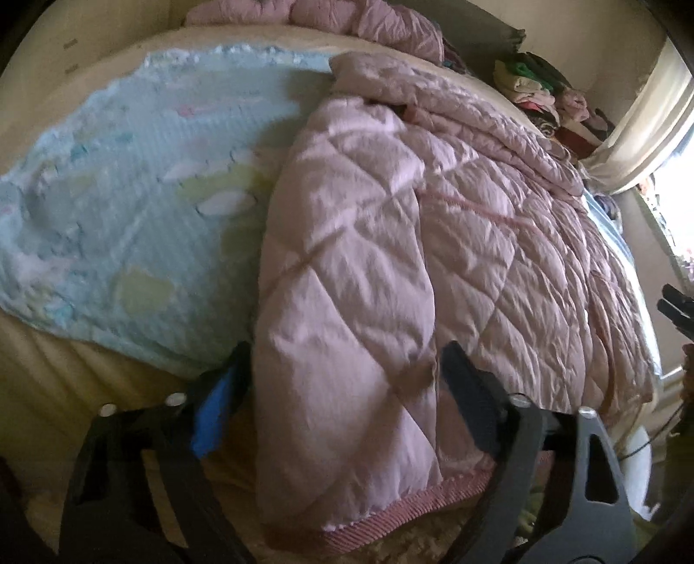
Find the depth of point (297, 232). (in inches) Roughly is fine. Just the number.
5
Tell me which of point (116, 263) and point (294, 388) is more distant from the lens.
point (116, 263)
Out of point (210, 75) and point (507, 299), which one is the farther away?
point (210, 75)
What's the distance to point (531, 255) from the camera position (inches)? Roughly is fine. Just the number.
6
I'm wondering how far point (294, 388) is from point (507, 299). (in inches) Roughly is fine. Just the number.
5
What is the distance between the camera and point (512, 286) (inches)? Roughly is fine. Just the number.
6
